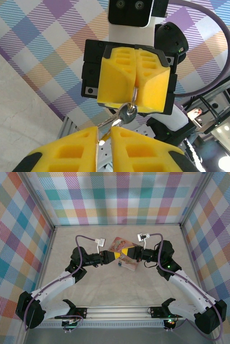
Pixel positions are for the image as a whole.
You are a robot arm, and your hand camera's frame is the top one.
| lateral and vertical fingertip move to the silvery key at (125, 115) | Right: 12mm and up: 10mm. |
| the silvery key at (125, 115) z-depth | 93mm. |
